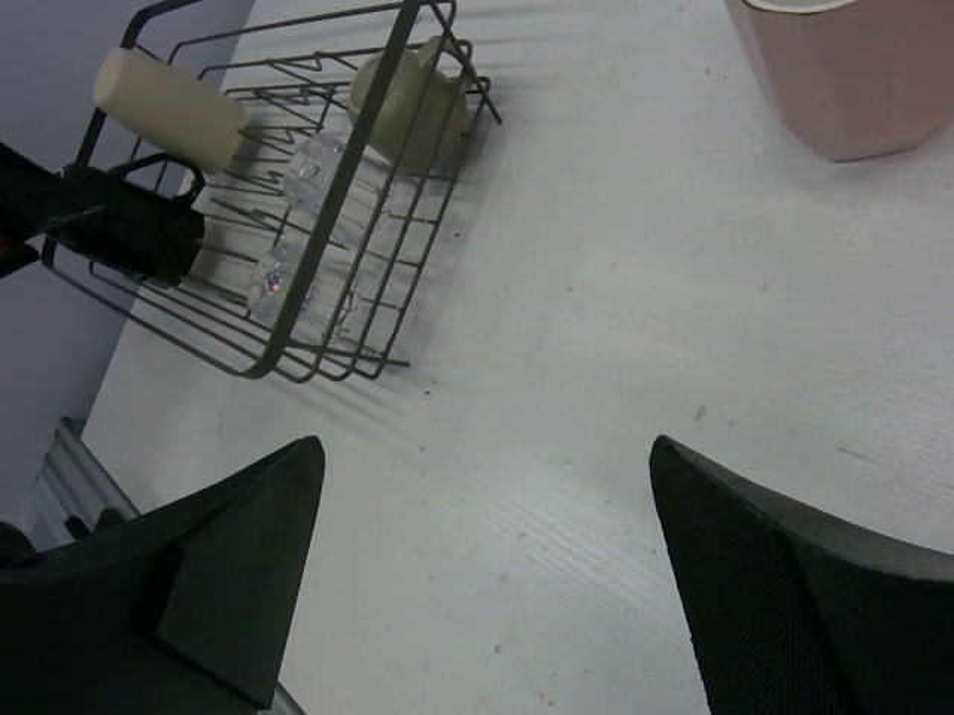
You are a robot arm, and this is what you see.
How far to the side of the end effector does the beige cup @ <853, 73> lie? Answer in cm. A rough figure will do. Right 12 centimetres.
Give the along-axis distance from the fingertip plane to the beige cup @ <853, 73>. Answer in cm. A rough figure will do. 12 centimetres.
